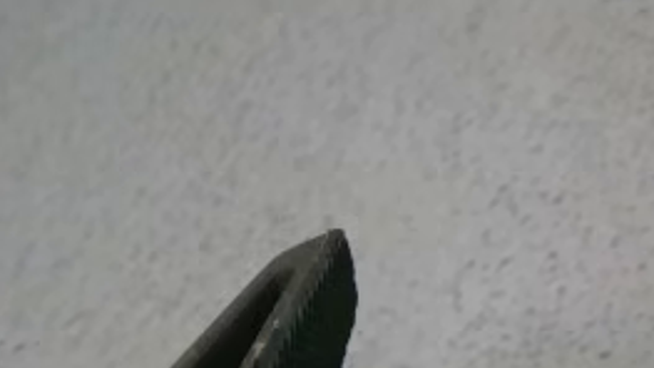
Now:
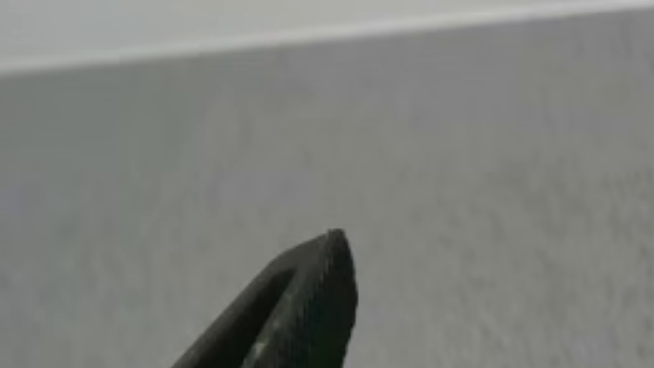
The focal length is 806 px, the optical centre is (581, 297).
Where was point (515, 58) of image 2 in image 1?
out of view
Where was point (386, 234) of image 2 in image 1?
[572, 25]
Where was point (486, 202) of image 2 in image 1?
out of view
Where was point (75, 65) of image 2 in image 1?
out of view
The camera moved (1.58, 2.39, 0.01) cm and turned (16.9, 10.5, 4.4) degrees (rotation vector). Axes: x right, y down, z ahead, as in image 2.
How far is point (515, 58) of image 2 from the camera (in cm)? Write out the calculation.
Match in image 1: out of view, so can't triangulate
Estimated depth ≈ 60.3 cm
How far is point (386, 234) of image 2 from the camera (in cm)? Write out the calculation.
Match in image 1: (572, 25)
Lens distortion: small
Corrected for the turn = (572, 25) rotated by (-16.9, -10.5, -4.4) degrees = (414, 277)
Shift in y = 277 − 234 = 43 px
Pixels from centre = 277 − 297 = -20 px
Depth = (focal length × move down − pixels from centre × move ahead) / shift = (806 × 2.39 − (-20) × 0.01) / 43 = (1926.34 − (-0.2)) / 43 = 1926.54 / 43 = 44.8 cm
